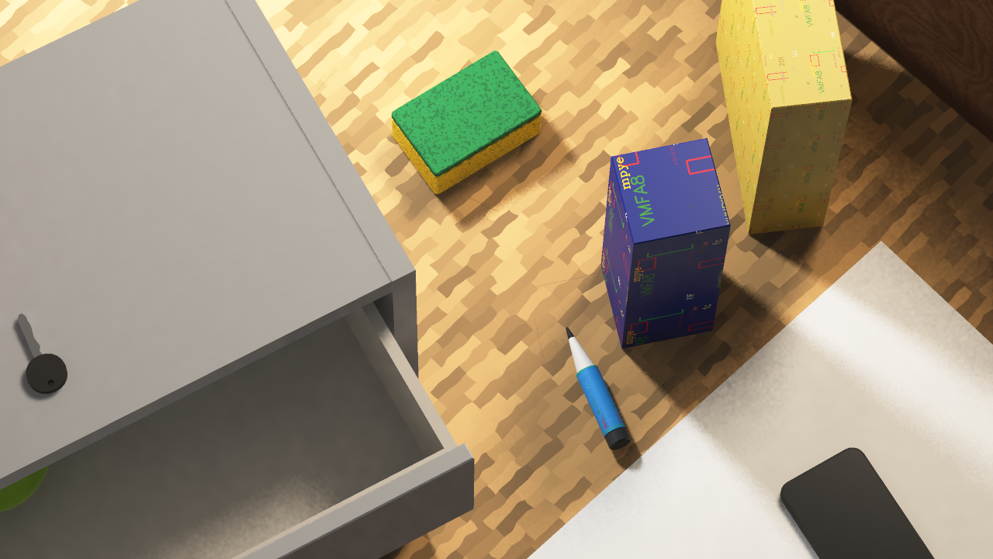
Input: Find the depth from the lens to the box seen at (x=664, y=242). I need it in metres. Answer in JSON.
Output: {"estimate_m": 2.5}
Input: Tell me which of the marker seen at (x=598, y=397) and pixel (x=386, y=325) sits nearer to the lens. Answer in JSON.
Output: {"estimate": "pixel (x=386, y=325)"}
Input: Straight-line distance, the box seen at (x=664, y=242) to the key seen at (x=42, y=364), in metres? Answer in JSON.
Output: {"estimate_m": 0.5}
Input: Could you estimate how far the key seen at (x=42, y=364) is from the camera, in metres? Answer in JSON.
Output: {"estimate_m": 2.1}
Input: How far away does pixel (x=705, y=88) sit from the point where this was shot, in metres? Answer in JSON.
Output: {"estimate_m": 2.7}
